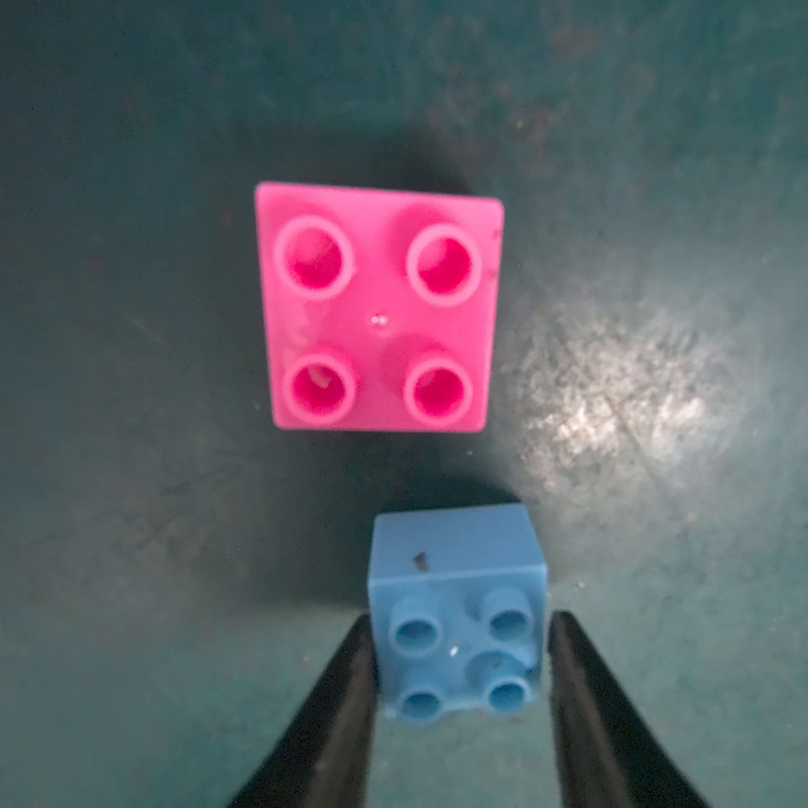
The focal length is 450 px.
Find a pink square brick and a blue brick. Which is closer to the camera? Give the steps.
Pink square brick: at (378, 264), depth ≈ 6.0 cm
Blue brick: at (458, 565), depth ≈ 8.1 cm
Depths: 6.0 < 8.1
Closer: pink square brick
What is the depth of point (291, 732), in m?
0.067
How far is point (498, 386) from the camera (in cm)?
8.5
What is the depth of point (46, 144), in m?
0.066
